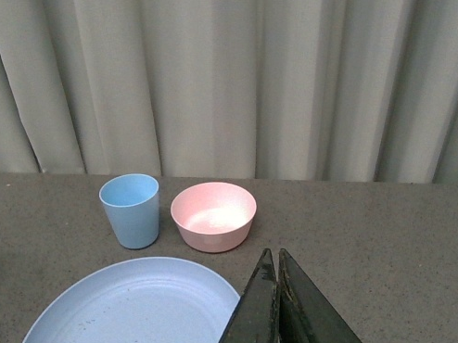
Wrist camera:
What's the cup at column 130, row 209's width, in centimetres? That'd be about 6.8 cm.
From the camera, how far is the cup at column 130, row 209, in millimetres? Around 461 mm.
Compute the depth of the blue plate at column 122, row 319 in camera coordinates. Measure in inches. It's about 16.0 in away.
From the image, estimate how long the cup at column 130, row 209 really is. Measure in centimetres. around 10.3 cm
